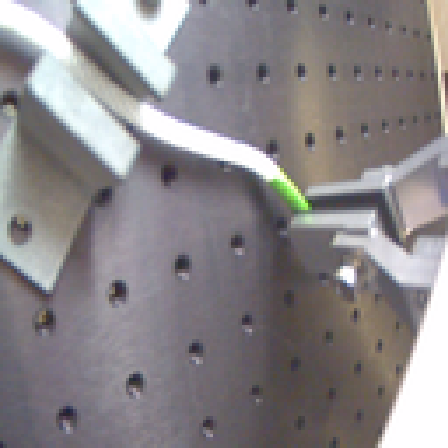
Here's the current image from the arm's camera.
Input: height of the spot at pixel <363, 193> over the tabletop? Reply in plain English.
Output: It's 44 mm up.
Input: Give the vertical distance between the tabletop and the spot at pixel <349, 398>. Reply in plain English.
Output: Its height is 0 mm.
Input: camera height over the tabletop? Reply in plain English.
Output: It's 113 mm up.
